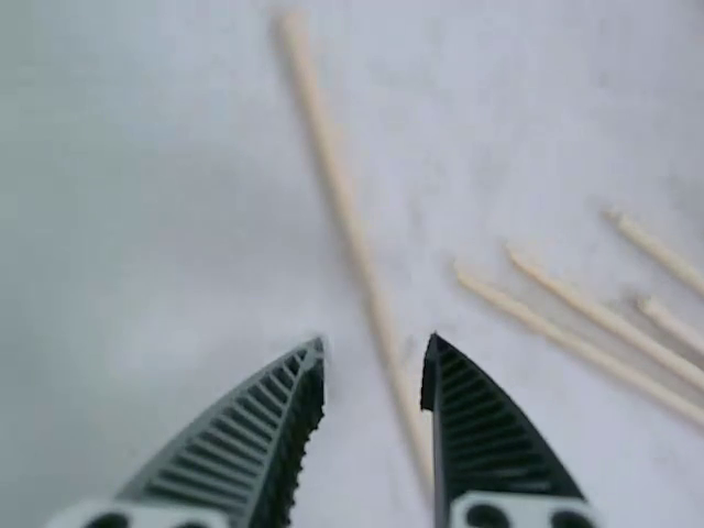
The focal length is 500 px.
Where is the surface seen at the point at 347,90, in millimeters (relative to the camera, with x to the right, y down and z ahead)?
(2, -40, 120)

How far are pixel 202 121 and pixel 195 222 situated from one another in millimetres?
26

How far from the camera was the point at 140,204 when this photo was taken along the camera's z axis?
13.1 cm

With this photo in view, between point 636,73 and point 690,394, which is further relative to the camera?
point 690,394

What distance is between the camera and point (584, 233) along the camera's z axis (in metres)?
0.130

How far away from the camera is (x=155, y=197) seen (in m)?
0.131

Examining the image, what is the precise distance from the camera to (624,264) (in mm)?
133

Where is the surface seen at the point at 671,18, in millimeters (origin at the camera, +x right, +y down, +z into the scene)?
(75, -55, 113)

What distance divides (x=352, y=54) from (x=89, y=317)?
0.101 m

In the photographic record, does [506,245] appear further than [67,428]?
No

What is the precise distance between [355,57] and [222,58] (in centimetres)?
3.1

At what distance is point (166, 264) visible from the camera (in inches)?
5.37

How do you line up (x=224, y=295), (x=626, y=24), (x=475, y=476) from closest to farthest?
(x=475, y=476), (x=626, y=24), (x=224, y=295)

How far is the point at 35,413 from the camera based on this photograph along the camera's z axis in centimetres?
15.5

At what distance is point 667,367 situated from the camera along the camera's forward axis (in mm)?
142

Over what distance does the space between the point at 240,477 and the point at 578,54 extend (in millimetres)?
116

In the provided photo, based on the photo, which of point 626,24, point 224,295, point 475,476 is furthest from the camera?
point 224,295

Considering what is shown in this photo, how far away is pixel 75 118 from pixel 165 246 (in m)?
0.038

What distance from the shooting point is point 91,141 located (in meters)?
0.126

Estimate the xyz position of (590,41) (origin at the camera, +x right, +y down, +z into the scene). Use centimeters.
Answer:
(5.7, -5.0, 11.5)

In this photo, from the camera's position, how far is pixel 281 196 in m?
0.129

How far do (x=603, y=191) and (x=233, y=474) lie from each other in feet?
0.354

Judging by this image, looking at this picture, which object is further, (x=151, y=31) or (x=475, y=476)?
(x=151, y=31)
